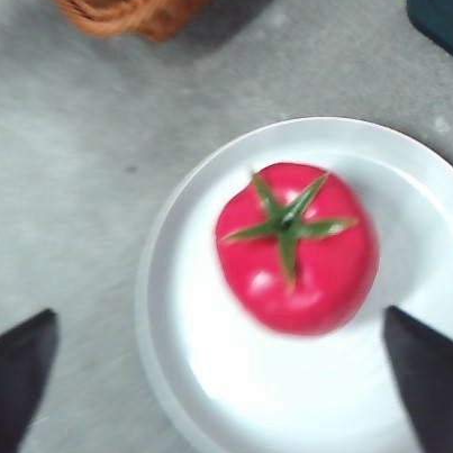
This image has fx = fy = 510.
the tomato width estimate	3.0 inches
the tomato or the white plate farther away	the white plate
